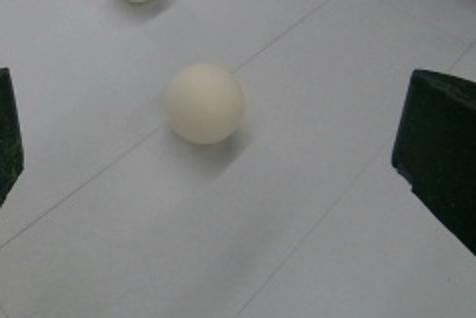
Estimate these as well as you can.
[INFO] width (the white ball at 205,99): 3.7 cm
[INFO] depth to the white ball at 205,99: 20.3 cm
